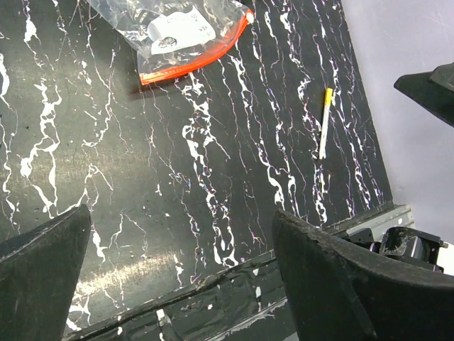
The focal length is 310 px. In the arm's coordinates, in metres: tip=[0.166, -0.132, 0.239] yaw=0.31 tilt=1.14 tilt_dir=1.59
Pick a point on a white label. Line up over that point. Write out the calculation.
White label: pixel (179, 31)
Where the gripper would land: (73, 222)
Error right in the image ~ 0.097 m
Error up in the image ~ 0.235 m
Image right, in the arm's axes = (cos(yaw), sin(yaw)) = (cos(0.31), sin(0.31)) = (0.952, 0.305)
Image up, in the arm's axes = (-sin(yaw), cos(yaw)) = (-0.305, 0.952)
Move = error right * image right + error up * image up = 0.097 * (0.952, 0.305) + 0.235 * (-0.305, 0.952) = (0.021, 0.253) m
Target = tip + move = (0.166, -0.132) + (0.021, 0.253) = (0.187, 0.121) m
Distance to move = sqrt(0.021**2 + 0.253**2) = 0.254 m
Lined up before the move (within 0.02 m)? 0.254 >= 0.02, so no
